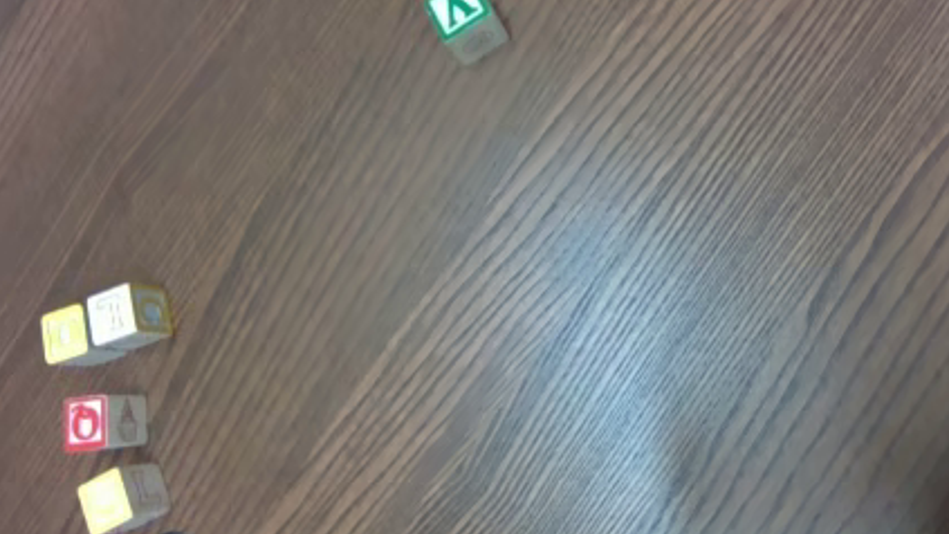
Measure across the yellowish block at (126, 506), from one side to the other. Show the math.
Real span: about 3.5 cm
Edge pixels: (114, 468), (134, 528)
Span in the image = sqrt((134 - 114)^2 + (528 - 468)^2) = 63 px
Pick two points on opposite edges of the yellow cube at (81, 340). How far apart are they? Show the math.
Real span: about 3.5 cm
Edge pixels: (76, 304), (85, 364)
Span in the image = sqrt((85 - 76)^2 + (364 - 304)^2) = 61 px
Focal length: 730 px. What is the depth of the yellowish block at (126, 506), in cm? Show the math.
Depth = focal length * real span / span in the image = 730 * 3.5 / 63 = 40.6 cm
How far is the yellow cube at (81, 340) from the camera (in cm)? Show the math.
Depth = focal length * real span / span in the image = 730 * 3.5 / 61 = 41.9 cm
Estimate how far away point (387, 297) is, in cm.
40.4
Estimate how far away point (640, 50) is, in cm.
38.2
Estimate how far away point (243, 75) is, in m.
0.446
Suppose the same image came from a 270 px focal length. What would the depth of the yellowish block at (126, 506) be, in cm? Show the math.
Depth = focal length * real span / span in the image = 270 * 3.5 / 63 = 15.0 cm
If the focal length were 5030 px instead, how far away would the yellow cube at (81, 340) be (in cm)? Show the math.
Depth = focal length * real span / span in the image = 5030 * 3.5 / 61 = 288.6 cm
